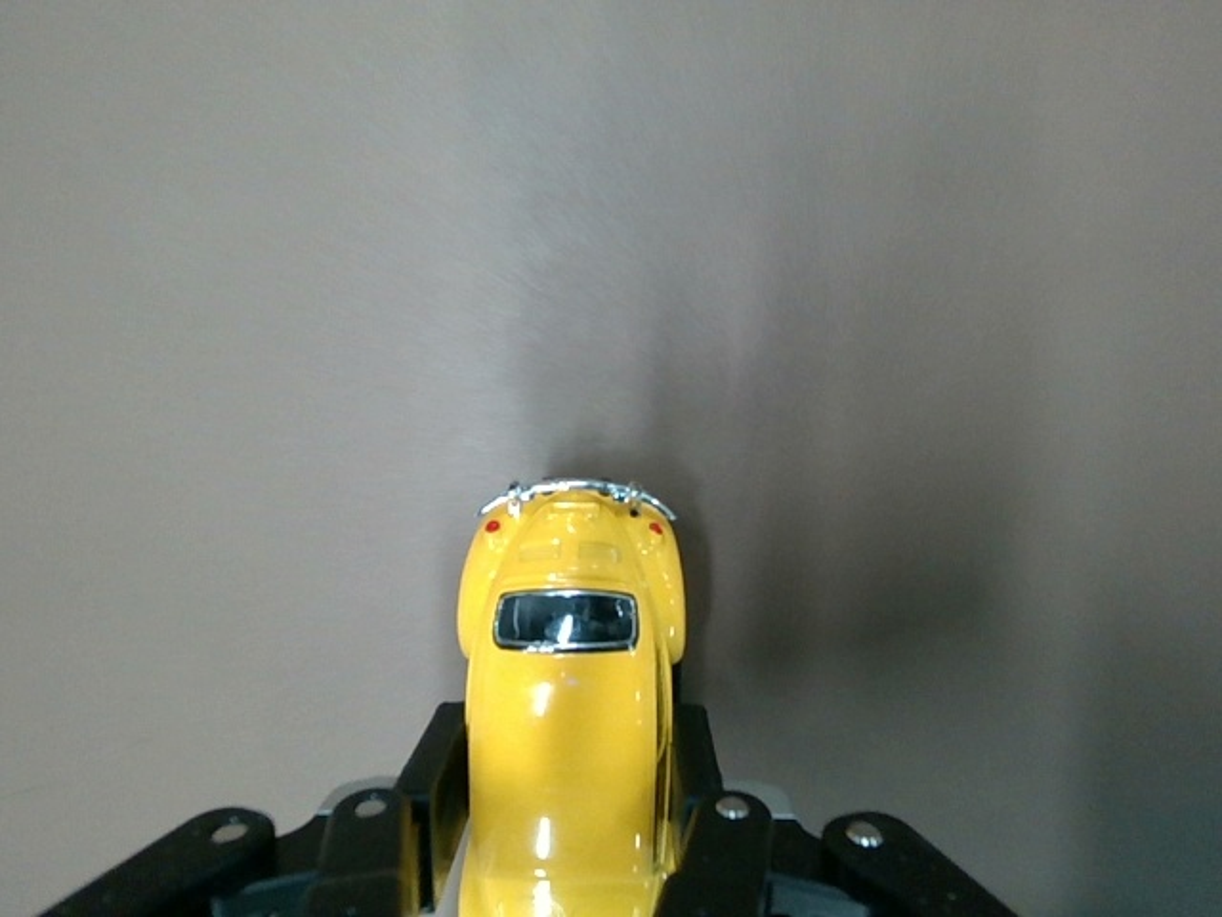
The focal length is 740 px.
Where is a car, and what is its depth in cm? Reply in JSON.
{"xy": [569, 591], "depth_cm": 13.5}
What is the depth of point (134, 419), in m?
0.199
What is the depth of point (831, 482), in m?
0.190
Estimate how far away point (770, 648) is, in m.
0.194
